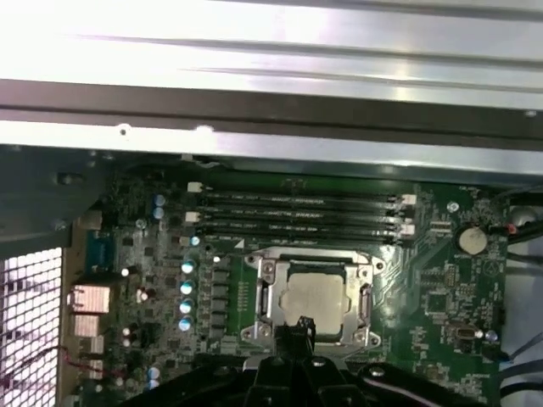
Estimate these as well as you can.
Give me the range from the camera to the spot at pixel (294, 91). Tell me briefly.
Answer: Roughly 10.5 in.
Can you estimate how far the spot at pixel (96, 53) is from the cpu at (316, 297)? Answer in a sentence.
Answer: The distance is about 9.9 in.
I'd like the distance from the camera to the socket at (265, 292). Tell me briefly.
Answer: Close to 9.7 in.
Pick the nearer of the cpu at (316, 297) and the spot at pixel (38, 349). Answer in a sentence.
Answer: The nearer one is the spot at pixel (38, 349).
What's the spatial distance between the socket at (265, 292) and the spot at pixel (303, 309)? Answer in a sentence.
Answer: It's about 1.2 in.
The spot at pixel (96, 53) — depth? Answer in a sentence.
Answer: I'd estimate 10.2 in.
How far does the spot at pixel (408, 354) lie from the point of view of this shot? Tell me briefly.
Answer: 9.9 in from the camera.
